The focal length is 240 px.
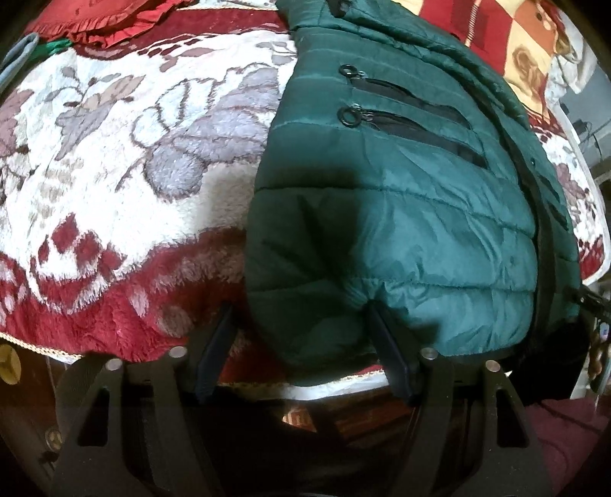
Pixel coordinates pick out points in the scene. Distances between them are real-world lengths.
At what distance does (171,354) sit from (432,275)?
0.378 ft

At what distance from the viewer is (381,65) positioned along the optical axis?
0.145m

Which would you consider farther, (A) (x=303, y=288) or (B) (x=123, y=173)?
(B) (x=123, y=173)

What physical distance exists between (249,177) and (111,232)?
9.7 centimetres

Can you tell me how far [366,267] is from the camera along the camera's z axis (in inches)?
3.85

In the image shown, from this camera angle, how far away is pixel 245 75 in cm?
15.1

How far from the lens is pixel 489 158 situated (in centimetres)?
13.1

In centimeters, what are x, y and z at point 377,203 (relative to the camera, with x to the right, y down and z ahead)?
(3.4, -2.1, 10.1)

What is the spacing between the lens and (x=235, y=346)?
11.5cm

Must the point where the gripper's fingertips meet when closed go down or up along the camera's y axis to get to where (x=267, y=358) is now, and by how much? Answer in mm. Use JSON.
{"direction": "down", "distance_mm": 25}

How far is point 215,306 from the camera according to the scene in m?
0.114

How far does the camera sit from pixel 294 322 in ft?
0.322

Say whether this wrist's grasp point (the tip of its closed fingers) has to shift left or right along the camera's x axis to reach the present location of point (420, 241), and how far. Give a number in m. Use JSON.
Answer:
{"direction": "right", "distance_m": 0.055}

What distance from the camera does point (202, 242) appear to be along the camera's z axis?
0.383ft

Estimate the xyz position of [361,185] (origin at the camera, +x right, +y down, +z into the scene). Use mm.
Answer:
(27, -30, 102)

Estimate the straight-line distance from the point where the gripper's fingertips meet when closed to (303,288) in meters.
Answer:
0.037

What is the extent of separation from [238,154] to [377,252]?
95 millimetres

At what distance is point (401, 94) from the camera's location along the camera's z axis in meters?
0.135

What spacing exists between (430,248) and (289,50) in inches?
9.45

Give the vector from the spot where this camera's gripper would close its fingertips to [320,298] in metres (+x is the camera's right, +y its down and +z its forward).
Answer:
(0.008, -0.014, -0.031)

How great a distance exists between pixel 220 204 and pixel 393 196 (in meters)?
0.088

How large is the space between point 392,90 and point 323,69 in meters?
0.052

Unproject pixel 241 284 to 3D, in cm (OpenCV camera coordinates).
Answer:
(-3.1, 1.7, 11.5)

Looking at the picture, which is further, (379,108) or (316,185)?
(379,108)
